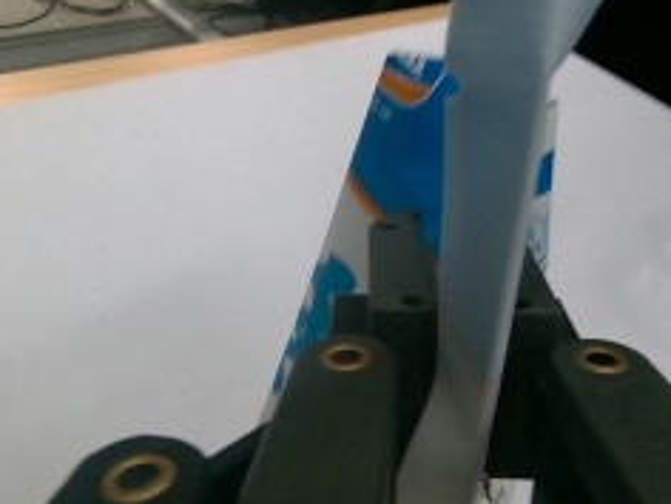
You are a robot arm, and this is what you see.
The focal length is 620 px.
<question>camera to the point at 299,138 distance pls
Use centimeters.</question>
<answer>Depth: 38.1 centimeters.</answer>
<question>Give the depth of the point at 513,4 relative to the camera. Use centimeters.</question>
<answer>Close to 6.6 centimeters.</answer>
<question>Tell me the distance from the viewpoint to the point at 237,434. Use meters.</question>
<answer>The point at 237,434 sits about 0.227 meters away.</answer>
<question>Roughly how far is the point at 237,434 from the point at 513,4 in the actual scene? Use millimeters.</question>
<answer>That's roughly 194 millimeters.</answer>
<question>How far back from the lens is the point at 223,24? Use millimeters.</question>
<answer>Around 1992 millimeters.</answer>
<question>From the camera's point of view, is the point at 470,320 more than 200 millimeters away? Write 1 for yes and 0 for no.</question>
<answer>0</answer>
